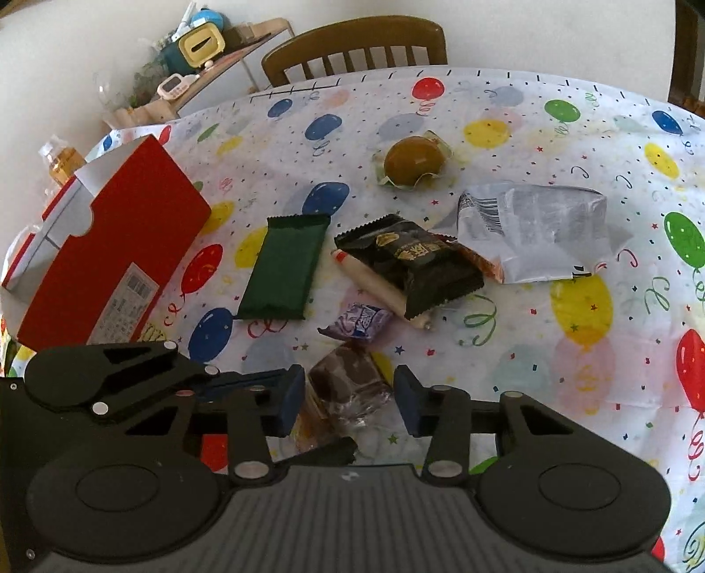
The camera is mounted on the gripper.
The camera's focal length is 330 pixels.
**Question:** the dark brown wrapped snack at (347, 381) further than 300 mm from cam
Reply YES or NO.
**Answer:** NO.

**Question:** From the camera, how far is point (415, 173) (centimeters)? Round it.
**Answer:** Around 23 cm.

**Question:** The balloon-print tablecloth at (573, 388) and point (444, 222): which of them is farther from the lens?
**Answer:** Point (444, 222).

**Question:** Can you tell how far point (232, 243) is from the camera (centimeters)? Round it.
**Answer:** Around 27 cm.

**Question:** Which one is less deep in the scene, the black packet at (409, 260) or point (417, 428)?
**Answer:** Point (417, 428).

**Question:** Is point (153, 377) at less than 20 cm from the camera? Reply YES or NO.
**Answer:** YES.

